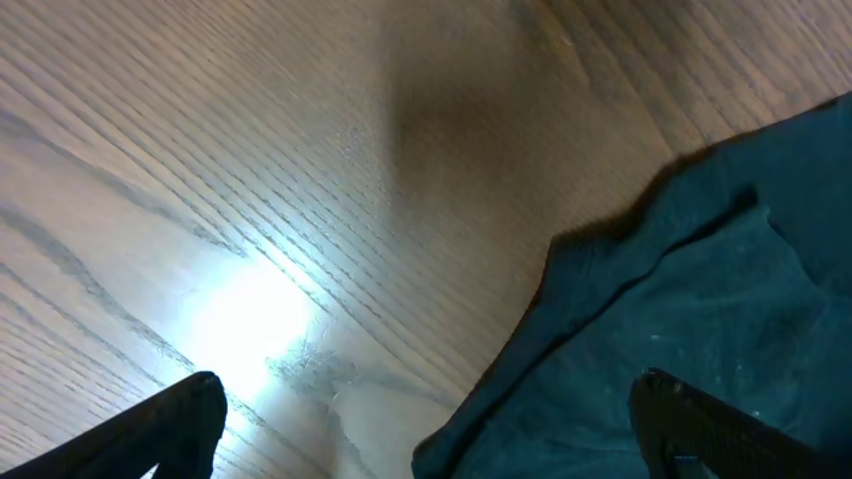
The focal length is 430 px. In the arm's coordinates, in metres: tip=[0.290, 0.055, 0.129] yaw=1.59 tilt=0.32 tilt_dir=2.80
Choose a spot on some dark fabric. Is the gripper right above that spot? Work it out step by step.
Dark fabric: pixel (708, 300)
Where the gripper would land: (397, 260)
Offset right in the picture: about 0.184 m
Offset up in the picture: about -0.026 m
Picture right, in the arm's axes = (cos(yaw), sin(yaw)) = (cos(1.59), sin(1.59)) = (-0.019, 1.000)
Picture up, in the arm's axes = (-sin(yaw), cos(yaw)) = (-1.000, -0.019)
Move = offset right * picture right + offset up * picture up = 0.184 * (-0.019, 1.000) + (-0.026) * (-1.000, -0.019) = (0.023, 0.184) m
New position = tip + move = (0.290, 0.055) + (0.023, 0.184) = (0.313, 0.239) m
Distance to move = sqrt(0.023^2 + 0.184^2) = 0.185 m
Lined up (within 0.02 m)? 0.185 >= 0.02, so no
